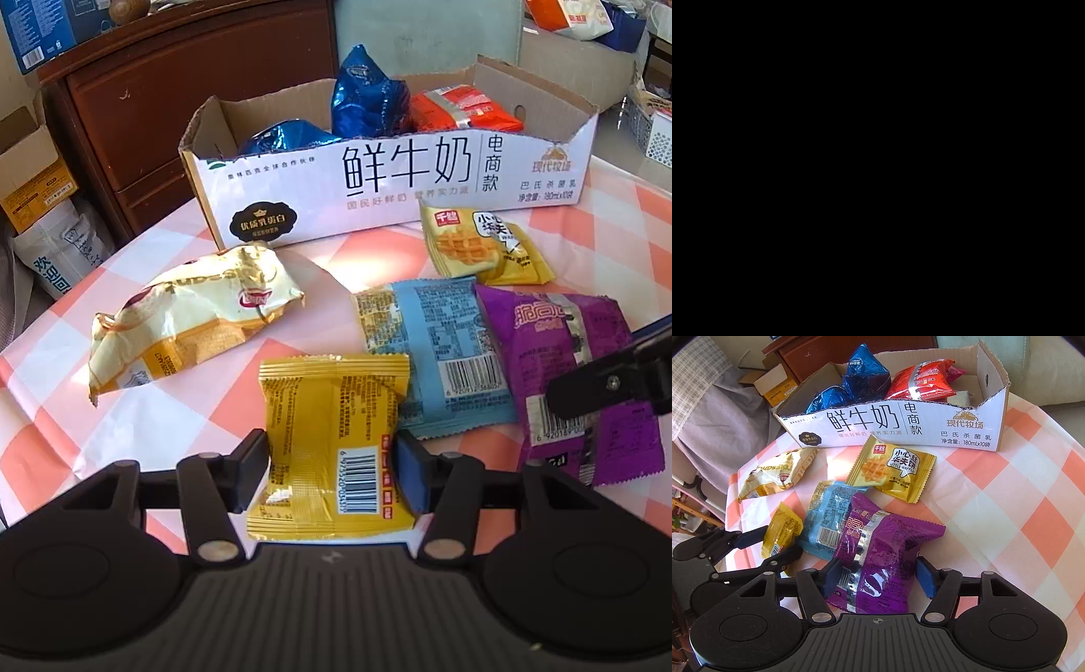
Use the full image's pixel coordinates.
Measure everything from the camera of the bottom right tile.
Along the viewing direction, how far away is the purple packet at (878,556)?
The image puts the purple packet at (878,556) at a depth of 128 mm.
how wide the waffle packet at (891,470) is?
The breadth of the waffle packet at (891,470) is about 54 mm.
Looking at this photo, what's the depth of the blue packet at (827,524)?
As far as I can tell, the blue packet at (827,524) is 197 mm from the camera.
Report the depth value at the waffle packet at (891,470).
The distance between the lens and the waffle packet at (891,470) is 193 mm.
how far between the purple packet at (878,556) and the blue packet at (827,524)
distance from the purple packet at (878,556) to the blue packet at (827,524) is roughly 89 mm
